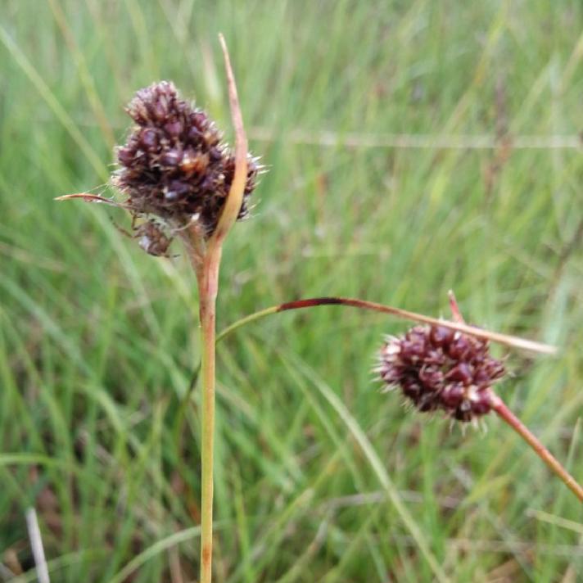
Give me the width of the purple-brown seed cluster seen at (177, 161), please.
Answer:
1.1 cm
